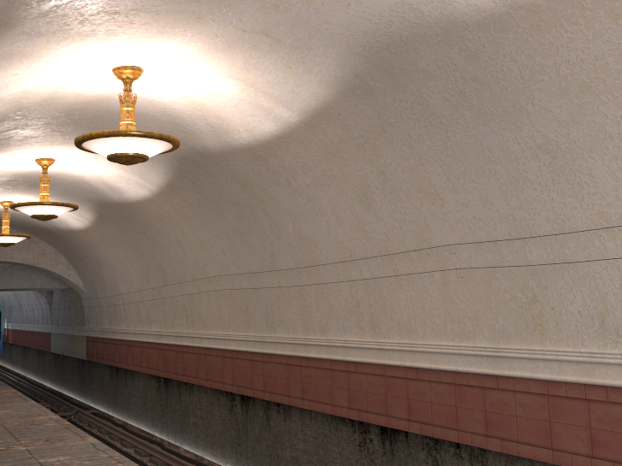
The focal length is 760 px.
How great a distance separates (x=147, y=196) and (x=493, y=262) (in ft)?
23.6

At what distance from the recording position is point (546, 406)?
21.0 ft

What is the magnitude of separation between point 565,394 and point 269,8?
3.90 metres

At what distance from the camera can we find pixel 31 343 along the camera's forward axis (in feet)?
101

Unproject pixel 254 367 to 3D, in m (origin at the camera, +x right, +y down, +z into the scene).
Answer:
(-0.86, 2.03, 11.54)

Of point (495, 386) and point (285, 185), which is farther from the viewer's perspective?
point (285, 185)

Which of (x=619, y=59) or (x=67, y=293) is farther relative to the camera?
(x=67, y=293)

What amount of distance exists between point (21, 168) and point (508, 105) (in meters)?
8.89

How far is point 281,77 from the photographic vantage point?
707 cm

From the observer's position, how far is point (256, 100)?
773cm

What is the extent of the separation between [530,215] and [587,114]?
3.85ft

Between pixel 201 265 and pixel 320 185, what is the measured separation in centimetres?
490

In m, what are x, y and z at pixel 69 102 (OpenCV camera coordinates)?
(-2.70, -1.46, 8.39)

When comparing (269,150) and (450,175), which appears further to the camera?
(269,150)

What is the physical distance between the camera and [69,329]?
23.9m

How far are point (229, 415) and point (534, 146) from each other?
8.30 metres

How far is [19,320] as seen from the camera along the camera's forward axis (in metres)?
33.8

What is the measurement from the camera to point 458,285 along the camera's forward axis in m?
7.28

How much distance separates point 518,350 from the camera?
21.8 feet

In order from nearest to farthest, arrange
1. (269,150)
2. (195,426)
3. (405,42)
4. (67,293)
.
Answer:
(405,42)
(269,150)
(195,426)
(67,293)

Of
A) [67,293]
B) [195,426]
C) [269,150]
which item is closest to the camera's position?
[269,150]

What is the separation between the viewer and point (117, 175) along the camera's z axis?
12.1m

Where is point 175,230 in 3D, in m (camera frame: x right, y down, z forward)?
(-2.31, -0.05, 12.94)
